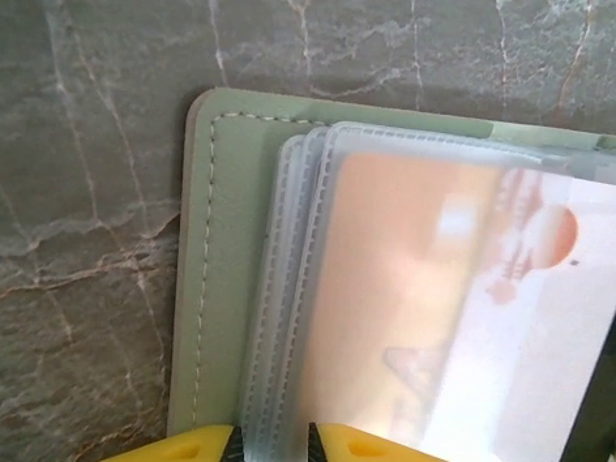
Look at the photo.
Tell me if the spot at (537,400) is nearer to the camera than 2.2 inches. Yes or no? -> no
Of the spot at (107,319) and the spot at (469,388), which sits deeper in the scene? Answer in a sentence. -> The more distant is the spot at (469,388).
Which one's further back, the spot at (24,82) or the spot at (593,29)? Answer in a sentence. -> The spot at (593,29) sits farther back.
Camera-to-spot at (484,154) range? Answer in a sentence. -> That's 4.0 inches.
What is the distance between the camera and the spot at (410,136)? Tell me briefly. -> 3.7 inches or so.
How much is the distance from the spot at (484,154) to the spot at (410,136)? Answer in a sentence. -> It's about 0.7 inches.
